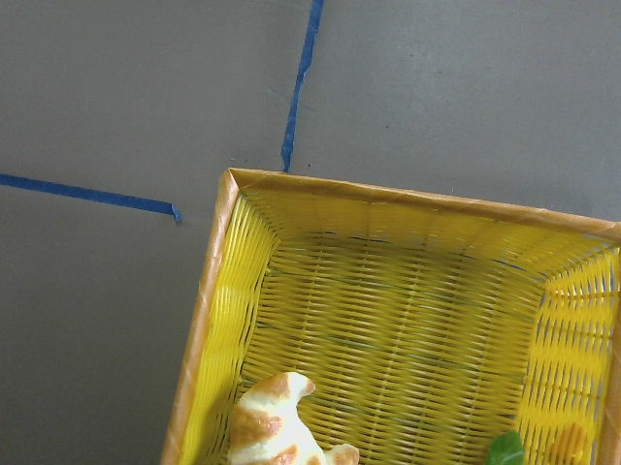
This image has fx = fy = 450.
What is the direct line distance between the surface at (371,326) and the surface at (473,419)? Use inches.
4 inches
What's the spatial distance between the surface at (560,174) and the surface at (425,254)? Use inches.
5 inches
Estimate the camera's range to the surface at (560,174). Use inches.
14 inches
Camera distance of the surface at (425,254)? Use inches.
14 inches
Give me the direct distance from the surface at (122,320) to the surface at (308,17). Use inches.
12 inches
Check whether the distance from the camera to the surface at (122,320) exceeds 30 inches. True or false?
false
